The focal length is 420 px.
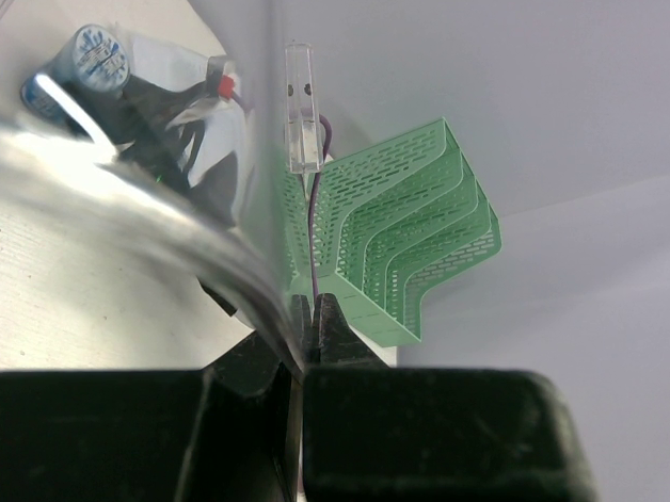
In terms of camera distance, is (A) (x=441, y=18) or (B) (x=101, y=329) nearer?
(B) (x=101, y=329)

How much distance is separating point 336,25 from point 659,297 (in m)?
0.77

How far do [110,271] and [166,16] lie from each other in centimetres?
39.6

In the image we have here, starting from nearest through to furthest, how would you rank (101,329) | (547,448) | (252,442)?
(547,448) < (252,442) < (101,329)

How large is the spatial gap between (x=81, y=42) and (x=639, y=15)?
2.460ft

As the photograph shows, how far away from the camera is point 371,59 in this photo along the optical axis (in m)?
0.73

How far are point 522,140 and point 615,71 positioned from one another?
187 mm

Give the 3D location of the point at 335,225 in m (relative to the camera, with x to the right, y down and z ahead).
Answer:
(0.001, -0.050, 0.827)

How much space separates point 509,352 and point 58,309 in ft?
2.73

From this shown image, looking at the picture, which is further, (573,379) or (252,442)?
(573,379)

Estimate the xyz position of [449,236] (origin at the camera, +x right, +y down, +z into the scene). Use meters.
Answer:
(0.236, -0.031, 0.865)

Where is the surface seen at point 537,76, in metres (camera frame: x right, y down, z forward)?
(0.350, -0.303, 0.727)

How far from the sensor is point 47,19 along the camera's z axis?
0.45 m

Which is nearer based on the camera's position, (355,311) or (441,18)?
(441,18)

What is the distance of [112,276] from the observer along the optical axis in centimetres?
44.3

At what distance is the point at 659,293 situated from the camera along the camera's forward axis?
794mm

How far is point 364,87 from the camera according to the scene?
782 millimetres

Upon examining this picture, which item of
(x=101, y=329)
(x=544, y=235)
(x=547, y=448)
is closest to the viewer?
(x=547, y=448)

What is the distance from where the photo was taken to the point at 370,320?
793mm

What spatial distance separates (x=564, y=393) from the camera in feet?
2.64

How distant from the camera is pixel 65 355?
386 mm

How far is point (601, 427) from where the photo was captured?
2.459 ft

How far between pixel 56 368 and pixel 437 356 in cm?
79.4
